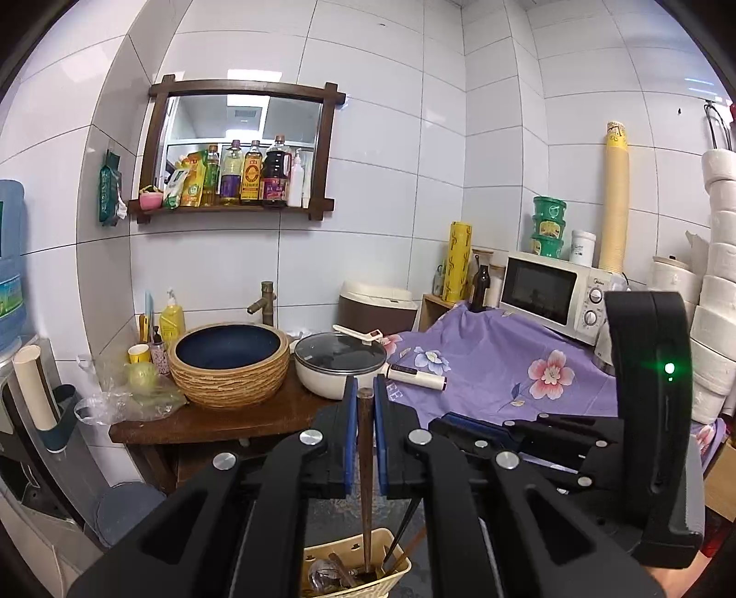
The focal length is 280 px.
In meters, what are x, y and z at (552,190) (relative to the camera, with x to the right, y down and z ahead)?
(0.920, -0.598, 1.087)

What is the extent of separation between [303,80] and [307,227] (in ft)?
2.119

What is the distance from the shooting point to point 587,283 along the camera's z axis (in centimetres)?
71.6

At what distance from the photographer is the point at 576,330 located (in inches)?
29.95

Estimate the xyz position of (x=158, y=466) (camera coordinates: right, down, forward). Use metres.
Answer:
(-0.621, 0.464, 0.565)

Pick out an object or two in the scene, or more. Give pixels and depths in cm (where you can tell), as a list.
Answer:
- brown wooden chopstick (366,460)
- cream slotted basket (396,577)
- microwave (543,290): 89.1 cm
- thin black chopstick (401,529)

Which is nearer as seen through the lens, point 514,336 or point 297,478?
point 297,478

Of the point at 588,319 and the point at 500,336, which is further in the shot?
the point at 500,336

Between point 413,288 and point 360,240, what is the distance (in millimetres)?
366

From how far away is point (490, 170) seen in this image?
1.145 metres

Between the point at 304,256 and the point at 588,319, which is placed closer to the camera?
the point at 588,319

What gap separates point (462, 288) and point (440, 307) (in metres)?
0.151

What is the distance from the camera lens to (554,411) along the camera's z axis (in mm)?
684

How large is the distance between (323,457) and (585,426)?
15.0cm

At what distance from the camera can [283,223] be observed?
1.005 metres

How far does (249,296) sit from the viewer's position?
3.346 feet

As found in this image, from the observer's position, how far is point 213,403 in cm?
64.3

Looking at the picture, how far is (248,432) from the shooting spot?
0.648m
